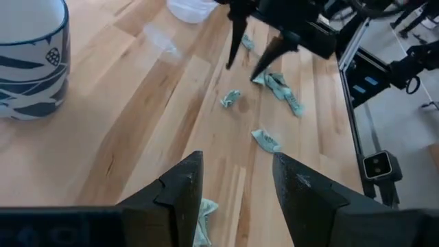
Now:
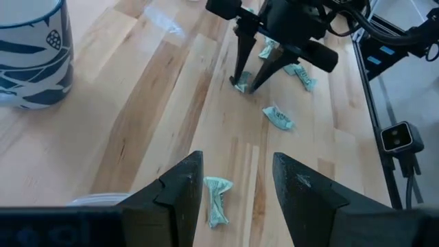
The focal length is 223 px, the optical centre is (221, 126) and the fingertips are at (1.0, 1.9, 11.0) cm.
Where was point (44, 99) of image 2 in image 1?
[35, 111]
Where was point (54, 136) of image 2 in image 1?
[42, 148]
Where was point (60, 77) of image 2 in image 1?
[54, 91]
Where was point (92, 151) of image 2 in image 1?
[79, 165]
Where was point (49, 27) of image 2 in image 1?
[50, 45]
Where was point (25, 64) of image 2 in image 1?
[21, 78]
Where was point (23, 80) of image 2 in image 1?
[17, 93]
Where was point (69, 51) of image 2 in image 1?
[66, 67]
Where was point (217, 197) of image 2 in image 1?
[202, 218]
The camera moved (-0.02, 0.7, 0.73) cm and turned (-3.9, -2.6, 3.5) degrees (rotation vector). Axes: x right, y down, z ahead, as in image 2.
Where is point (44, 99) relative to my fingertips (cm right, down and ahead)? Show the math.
In image 1: (35, 111)
Lens distortion: small
Corrected for the turn = (35, 111) rotated by (3.9, 2.6, -3.5) degrees = (50, 107)
Parallax in y = 107 - 99 = 8 px, too small to triangulate
Depth: about 20.8 cm
Right of the camera: about -16.7 cm
Down from the camera: about -2.5 cm
From the fingertips = (right, down, depth) - fingertips = (-16.7, -2.5, 20.8) - (1.0, 1.9, 11.0) = (-17.7, -4.4, 9.8) cm
Would closing now pinch that exact spot? no
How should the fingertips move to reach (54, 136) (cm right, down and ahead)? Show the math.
In image 1: (42, 148)
Lens distortion: small
Corrected for the turn = (42, 148) rotated by (3.9, 2.6, -3.5) degrees = (60, 142)
Parallax in x = 60 - 54 = 6 px, too small to triangulate
Depth: about 21.4 cm
Right of the camera: about -16.2 cm
Down from the camera: about 1.0 cm
From the fingertips = (right, down, depth) - fingertips = (-16.2, 1.0, 21.4) - (1.0, 1.9, 11.0) = (-17.2, -0.9, 10.4) cm
Would closing now pinch that exact spot? no
